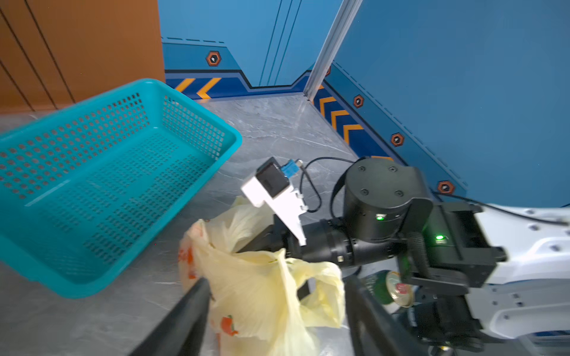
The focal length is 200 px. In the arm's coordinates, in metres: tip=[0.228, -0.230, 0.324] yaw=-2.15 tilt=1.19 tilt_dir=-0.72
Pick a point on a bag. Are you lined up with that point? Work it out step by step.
Bag: at (260, 318)
Going straight down, the gripper lands at: (230, 322)
Gap right in the picture ≈ 0.025 m
Gap up in the picture ≈ 0.002 m
Picture right, in the arm's axes = (cos(yaw), sin(yaw)) = (cos(-2.15), sin(-2.15)) = (-0.547, -0.837)
Picture up, in the arm's axes = (-sin(yaw), cos(yaw)) = (0.837, -0.547)
Move = gap right × picture right + gap up × picture up = 0.025 × (-0.547, -0.837) + 0.002 × (0.837, -0.547) = (-0.012, -0.022) m
Target = tip + move = (0.228, -0.230) + (-0.012, -0.022) = (0.216, -0.252) m
Distance to move = √((-0.012)² + (-0.022)²) = 0.025 m
Lined up (within 0.02 m)? 0.025 ≥ 0.02, so no
